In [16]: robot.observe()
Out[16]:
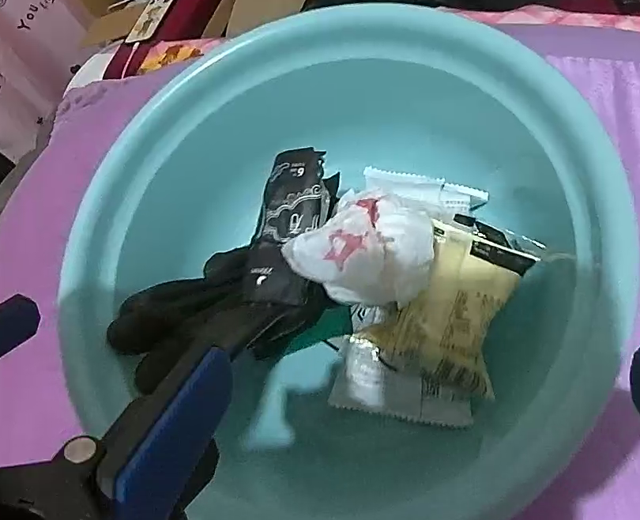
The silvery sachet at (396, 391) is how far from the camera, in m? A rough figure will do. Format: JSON {"result_m": 0.23}
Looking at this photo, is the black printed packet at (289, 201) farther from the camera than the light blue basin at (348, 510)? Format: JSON {"result": true}
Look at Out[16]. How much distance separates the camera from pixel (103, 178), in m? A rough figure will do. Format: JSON {"result_m": 0.25}
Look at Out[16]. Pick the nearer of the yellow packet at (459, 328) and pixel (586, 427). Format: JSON {"result": "pixel (586, 427)"}
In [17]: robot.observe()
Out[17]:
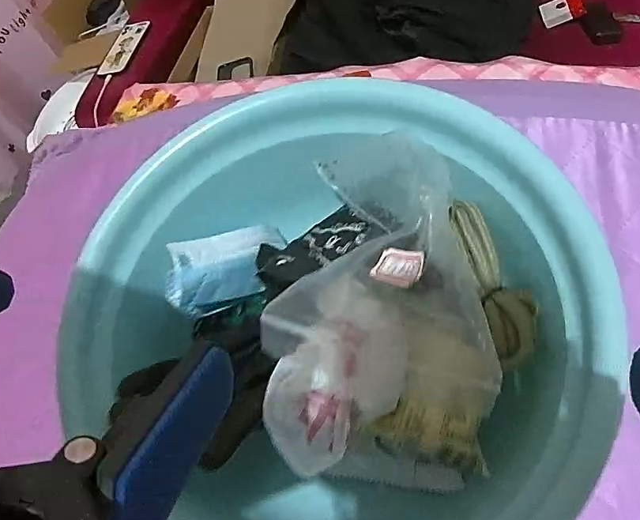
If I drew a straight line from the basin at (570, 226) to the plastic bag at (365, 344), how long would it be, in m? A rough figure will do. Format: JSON {"result_m": 0.10}
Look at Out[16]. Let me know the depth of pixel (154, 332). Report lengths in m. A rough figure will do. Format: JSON {"result_m": 0.22}
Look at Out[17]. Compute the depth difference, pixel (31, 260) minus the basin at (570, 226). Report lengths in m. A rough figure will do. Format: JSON {"result_m": 0.20}
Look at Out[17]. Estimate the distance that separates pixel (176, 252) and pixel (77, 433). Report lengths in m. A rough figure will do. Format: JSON {"result_m": 0.11}
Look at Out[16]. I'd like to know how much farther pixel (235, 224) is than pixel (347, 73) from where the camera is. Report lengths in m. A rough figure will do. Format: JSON {"result_m": 0.04}
